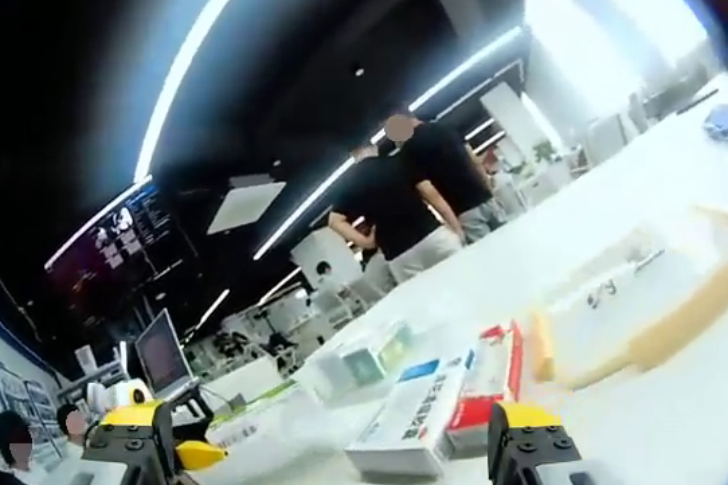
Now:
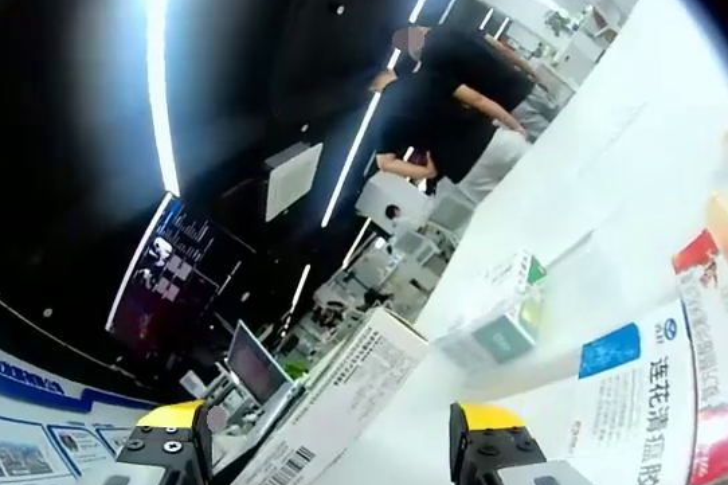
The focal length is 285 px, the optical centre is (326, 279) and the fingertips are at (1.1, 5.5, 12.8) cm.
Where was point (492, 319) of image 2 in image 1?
[358, 348]
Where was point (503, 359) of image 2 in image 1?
[362, 382]
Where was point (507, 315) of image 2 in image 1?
[369, 349]
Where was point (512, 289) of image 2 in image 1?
[380, 335]
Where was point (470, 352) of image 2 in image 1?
[339, 371]
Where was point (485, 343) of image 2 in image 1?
[351, 367]
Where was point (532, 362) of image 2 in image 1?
[380, 386]
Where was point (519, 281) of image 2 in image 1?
[387, 332]
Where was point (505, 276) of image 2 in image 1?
[381, 328]
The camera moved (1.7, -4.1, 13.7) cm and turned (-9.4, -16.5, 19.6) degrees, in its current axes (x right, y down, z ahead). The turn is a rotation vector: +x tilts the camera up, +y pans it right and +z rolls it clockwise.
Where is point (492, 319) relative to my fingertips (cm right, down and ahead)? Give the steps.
Match in image 1: (358, 348)
Lens distortion: too large to triangulate
Depth by eye ~ 23.6 cm
Right of the camera ~ 15.7 cm
Down from the camera ~ 3.7 cm
From the fingertips = (right, down, depth) - fingertips = (15.7, 3.7, 23.6) - (1.1, 5.5, 12.8) = (14.6, -1.8, 10.8) cm
Is that point where the fingertips would close? no
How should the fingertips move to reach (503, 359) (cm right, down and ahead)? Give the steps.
Match in image 1: (362, 382)
Lens distortion: too large to triangulate
Depth by eye ~ 24.9 cm
Right of the camera ~ 18.5 cm
Down from the camera ~ 8.4 cm
From the fingertips = (right, down, depth) - fingertips = (18.5, 8.4, 24.9) - (1.1, 5.5, 12.8) = (17.4, 2.9, 12.1) cm
Is that point where the fingertips would close? no
